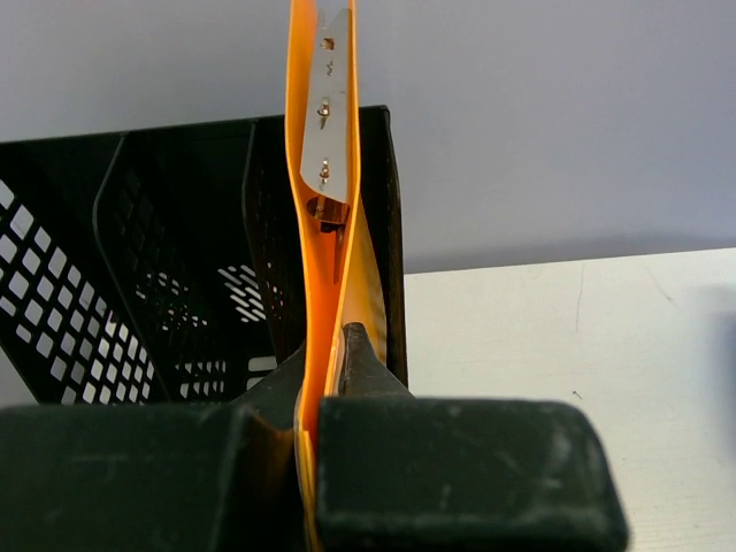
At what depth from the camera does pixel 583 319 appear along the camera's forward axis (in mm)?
494

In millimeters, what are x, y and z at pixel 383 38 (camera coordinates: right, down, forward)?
(18, -181, 335)

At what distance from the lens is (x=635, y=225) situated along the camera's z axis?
20.15 inches

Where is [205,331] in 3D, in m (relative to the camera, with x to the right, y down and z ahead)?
(-0.133, 0.044, 0.389)

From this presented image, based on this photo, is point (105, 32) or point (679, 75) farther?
point (679, 75)

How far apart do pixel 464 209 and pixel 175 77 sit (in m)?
0.296

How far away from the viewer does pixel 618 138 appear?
0.417 m

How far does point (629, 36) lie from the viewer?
0.345m

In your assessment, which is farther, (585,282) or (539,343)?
(585,282)

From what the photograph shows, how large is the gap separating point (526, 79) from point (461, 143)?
7.3 cm

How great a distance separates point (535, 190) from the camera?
18.17 inches

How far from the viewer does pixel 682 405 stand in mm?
425

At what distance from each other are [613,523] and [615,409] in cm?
47.1

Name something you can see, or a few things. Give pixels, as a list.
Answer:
- orange folder [322, 230]

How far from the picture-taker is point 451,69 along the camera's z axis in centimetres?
35.6

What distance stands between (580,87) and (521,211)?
0.138m

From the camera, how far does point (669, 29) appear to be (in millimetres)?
343

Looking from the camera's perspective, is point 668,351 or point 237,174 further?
point 668,351
